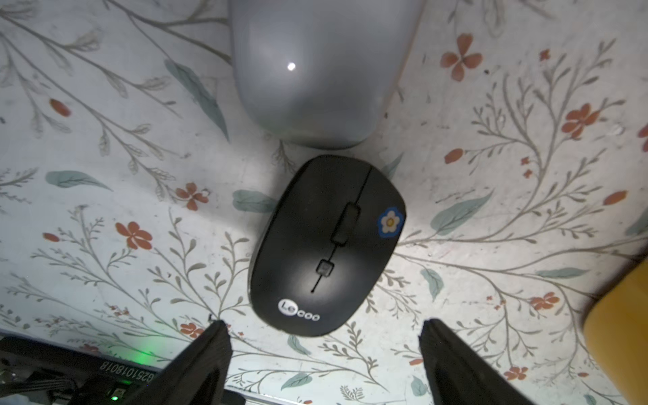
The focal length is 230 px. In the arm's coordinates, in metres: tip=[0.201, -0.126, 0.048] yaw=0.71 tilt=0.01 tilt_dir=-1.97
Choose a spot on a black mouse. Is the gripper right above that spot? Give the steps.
Black mouse: at (329, 239)
Where the gripper would land: (323, 309)
Offset right in the image ≈ 0.002 m
Offset up in the image ≈ 0.034 m
Image right, in the arm's axes = (cos(yaw), sin(yaw)) = (cos(0.71), sin(0.71)) = (0.758, 0.652)
Image up, in the arm's axes = (-sin(yaw), cos(yaw)) = (-0.652, 0.758)
Move = offset right × image right + offset up × image up = 0.002 × (0.758, 0.652) + 0.034 × (-0.652, 0.758) = (-0.021, 0.027) m
Goal = tip + move = (0.201, -0.126) + (-0.021, 0.027) = (0.180, -0.099) m
Distance to move = √((-0.021)² + 0.027²) = 0.034 m
Lined up (within 0.02 m)? 0.034 ≥ 0.02, so no
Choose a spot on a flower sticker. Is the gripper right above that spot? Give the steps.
Flower sticker: at (390, 221)
Where the gripper would land: (323, 309)
Offset right in the image ≈ 0.028 m
Offset up in the image ≈ 0.038 m
Image right, in the arm's axes = (cos(yaw), sin(yaw)) = (cos(0.71), sin(0.71)) = (0.758, 0.652)
Image up, in the arm's axes = (-sin(yaw), cos(yaw)) = (-0.652, 0.758)
Move = offset right × image right + offset up × image up = 0.028 × (0.758, 0.652) + 0.038 × (-0.652, 0.758) = (-0.004, 0.047) m
Goal = tip + move = (0.201, -0.126) + (-0.004, 0.047) = (0.197, -0.079) m
Distance to move = √((-0.004)² + 0.047²) = 0.047 m
Lined up (within 0.02 m)? 0.047 ≥ 0.02, so no
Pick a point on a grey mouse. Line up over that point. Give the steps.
Grey mouse: at (331, 110)
Where the gripper would land: (323, 309)
Offset right in the image ≈ 0.003 m
Offset up in the image ≈ 0.079 m
Image right, in the arm's axes = (cos(yaw), sin(yaw)) = (cos(0.71), sin(0.71)) = (0.758, 0.652)
Image up, in the arm's axes = (-sin(yaw), cos(yaw)) = (-0.652, 0.758)
Move = offset right × image right + offset up × image up = 0.003 × (0.758, 0.652) + 0.079 × (-0.652, 0.758) = (-0.049, 0.062) m
Goal = tip + move = (0.201, -0.126) + (-0.049, 0.062) = (0.152, -0.064) m
Distance to move = √((-0.049)² + 0.062²) = 0.079 m
Lined up before moving (within 0.02 m)? 0.079 ≥ 0.02, so no
